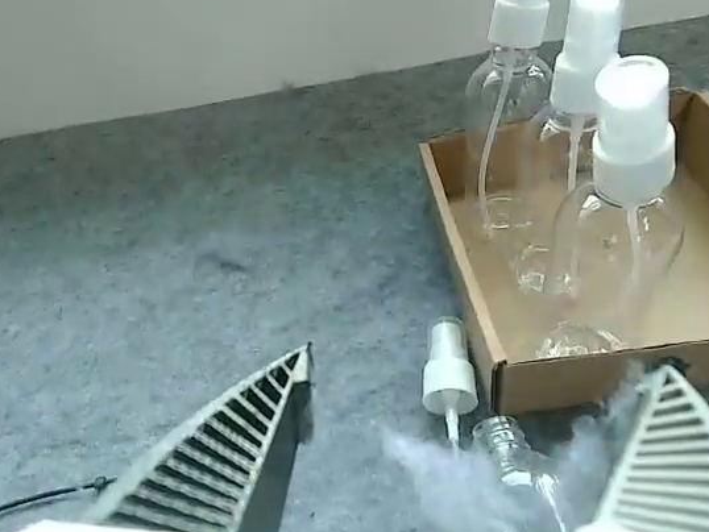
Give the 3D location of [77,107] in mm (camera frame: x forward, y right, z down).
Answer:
(469, -221, -127)

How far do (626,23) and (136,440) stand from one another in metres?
0.44

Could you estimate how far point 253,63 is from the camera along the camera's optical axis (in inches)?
17.96

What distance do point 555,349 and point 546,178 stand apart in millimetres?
79

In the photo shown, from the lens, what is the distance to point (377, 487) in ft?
0.80

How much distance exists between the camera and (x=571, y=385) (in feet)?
0.79

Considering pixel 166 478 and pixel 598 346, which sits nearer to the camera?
pixel 166 478

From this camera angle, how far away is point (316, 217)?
363mm

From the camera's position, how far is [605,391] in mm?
248

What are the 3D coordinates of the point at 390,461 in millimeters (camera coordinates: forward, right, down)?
(251, 15, 82)

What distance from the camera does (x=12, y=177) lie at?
437mm

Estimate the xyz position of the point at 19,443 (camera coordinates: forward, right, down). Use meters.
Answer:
(0.280, -0.162, 0.085)

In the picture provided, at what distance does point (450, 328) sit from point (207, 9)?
30.2cm

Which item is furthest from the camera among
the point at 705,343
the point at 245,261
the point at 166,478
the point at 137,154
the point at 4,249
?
the point at 137,154

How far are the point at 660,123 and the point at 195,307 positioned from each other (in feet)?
0.79

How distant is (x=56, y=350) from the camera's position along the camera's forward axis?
0.32 m

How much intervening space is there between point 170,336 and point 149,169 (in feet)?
0.52

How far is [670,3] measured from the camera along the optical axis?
17.71 inches

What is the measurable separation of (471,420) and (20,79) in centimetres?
41.8

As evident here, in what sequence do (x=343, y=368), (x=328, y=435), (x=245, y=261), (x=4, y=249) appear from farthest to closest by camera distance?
1. (x=4, y=249)
2. (x=245, y=261)
3. (x=343, y=368)
4. (x=328, y=435)

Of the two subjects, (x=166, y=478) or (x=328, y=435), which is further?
(x=328, y=435)

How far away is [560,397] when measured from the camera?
0.814 ft

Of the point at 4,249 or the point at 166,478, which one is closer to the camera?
the point at 166,478
